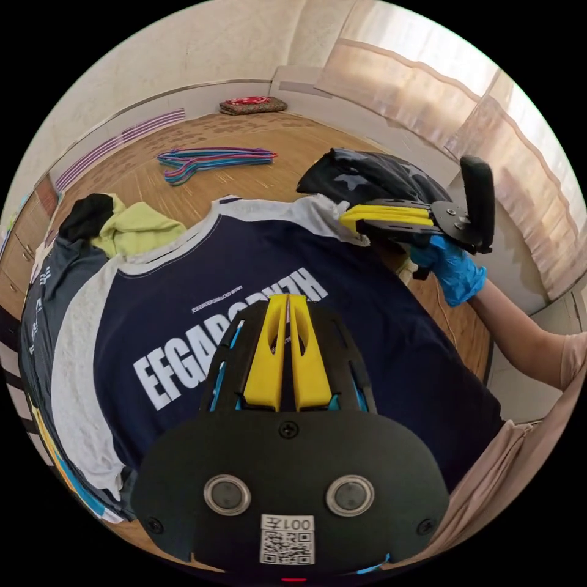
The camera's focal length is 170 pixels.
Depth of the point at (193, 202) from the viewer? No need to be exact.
36 centimeters.
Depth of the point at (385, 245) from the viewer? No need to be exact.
39 centimeters.
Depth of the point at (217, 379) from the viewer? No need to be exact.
7 centimeters.
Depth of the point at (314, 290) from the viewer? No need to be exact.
28 centimeters.
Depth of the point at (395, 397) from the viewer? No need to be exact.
22 centimeters.
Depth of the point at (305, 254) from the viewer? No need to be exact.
31 centimeters.
